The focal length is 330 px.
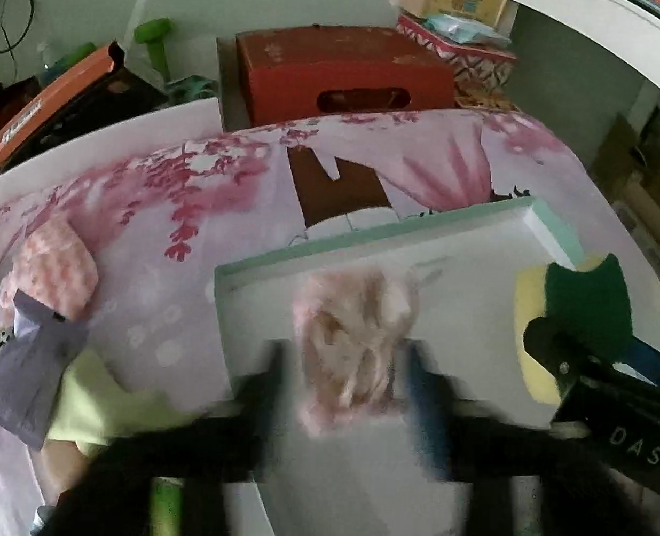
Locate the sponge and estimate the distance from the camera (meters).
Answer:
(585, 293), 0.135 meters

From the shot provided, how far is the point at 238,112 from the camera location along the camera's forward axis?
0.476 m

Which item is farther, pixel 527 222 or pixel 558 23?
pixel 558 23

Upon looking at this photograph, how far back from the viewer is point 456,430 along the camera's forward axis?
68 mm

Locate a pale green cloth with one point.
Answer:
(99,394)

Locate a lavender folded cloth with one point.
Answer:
(30, 378)

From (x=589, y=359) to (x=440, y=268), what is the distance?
159mm

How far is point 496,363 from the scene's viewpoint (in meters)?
0.205

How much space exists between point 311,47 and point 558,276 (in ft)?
1.579

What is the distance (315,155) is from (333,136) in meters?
0.041

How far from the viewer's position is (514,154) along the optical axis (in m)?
0.353

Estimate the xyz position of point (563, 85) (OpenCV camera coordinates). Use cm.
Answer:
(80.9, -64.2, 80.0)

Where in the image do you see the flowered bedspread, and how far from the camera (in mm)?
[174,197], 286 mm

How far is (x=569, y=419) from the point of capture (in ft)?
0.244

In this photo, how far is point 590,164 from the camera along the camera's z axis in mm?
1206

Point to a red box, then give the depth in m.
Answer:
(345, 74), 0.407 m

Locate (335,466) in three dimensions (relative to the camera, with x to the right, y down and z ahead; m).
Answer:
(0.002, 0.117, 0.168)

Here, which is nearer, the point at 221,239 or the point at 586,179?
the point at 221,239

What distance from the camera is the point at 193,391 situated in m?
0.190

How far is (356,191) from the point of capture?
0.976 ft

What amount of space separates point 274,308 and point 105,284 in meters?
0.150
